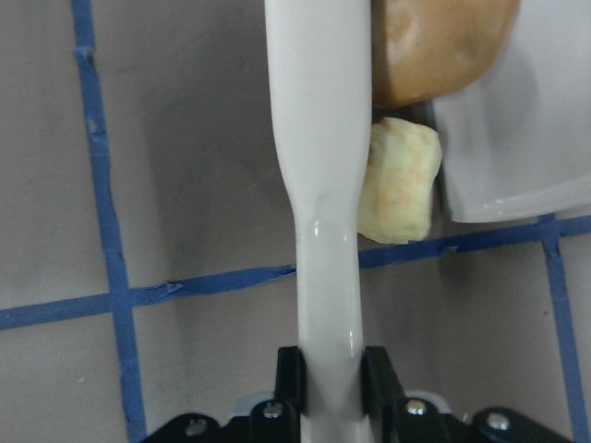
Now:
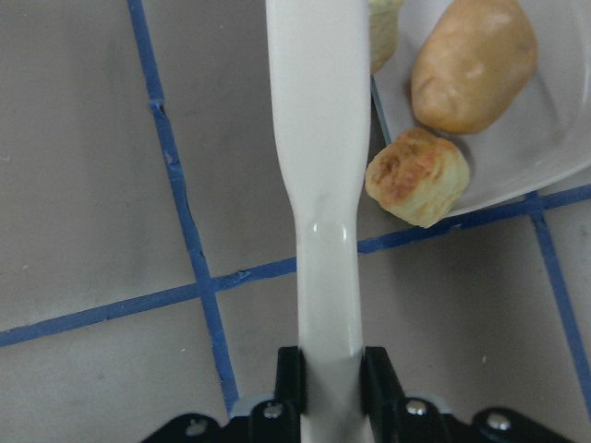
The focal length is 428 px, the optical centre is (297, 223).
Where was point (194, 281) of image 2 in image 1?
[107, 290]
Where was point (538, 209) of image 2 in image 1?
[553, 235]
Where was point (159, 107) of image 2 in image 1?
[87, 57]
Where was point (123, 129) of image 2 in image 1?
[35, 83]
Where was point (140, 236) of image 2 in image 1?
[41, 225]
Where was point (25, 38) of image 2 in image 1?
out of view
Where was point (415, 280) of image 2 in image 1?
[393, 313]
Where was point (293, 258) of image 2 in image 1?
[241, 271]
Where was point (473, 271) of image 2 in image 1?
[467, 309]
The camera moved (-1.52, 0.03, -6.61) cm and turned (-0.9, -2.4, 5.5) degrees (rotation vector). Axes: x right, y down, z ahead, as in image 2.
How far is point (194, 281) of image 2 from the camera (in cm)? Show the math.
Match in image 1: (107, 290)
Lens distortion: small
Corrected for the turn = (107, 290) rotated by (0.9, 2.4, -5.5) degrees = (135, 299)
Shift in x = 135 - 194 = -59 px
Pixels from centre = 135 - 297 = -162 px
Depth = (focal length * move right - pixels from centre * move ahead) / shift = (428 * (-1.52) - (-162) * (-6.61)) / (-59) = (-650.56 - 1070.82) / (-59) = -1721.38 / (-59) = 29.2 cm
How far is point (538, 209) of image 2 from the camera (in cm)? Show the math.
Match in image 1: (553, 235)
Lens distortion: small
Corrected for the turn = (553, 235) rotated by (0.9, 2.4, -5.5) degrees = (578, 202)
Shift in x = 578 - 538 = 40 px
Pixels from centre = 578 - 297 = 281 px
Depth = (focal length * move right - pixels from centre * move ahead) / shift = (428 * (-1.52) - 281 * (-6.61)) / 40 = (-650.56 - (-1857.41)) / 40 = 1206.85 / 40 = 30.2 cm
